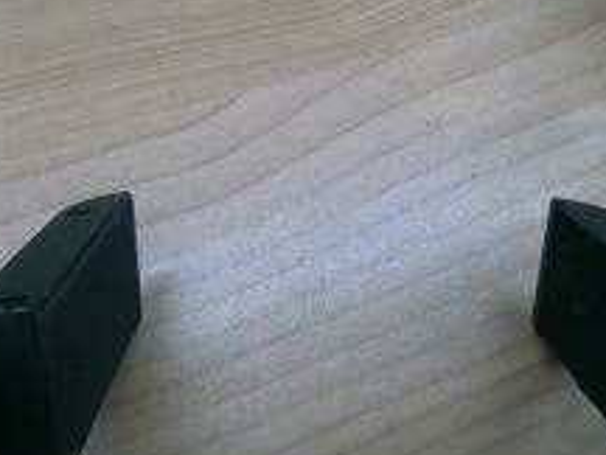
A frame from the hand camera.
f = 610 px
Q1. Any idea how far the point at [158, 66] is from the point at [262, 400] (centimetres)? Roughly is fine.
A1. 8

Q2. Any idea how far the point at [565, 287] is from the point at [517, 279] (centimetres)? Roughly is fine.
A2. 3

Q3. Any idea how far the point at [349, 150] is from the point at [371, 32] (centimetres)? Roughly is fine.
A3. 3

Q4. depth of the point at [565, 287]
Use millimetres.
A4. 87

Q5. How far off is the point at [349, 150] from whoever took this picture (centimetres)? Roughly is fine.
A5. 13

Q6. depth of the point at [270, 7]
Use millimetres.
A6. 142

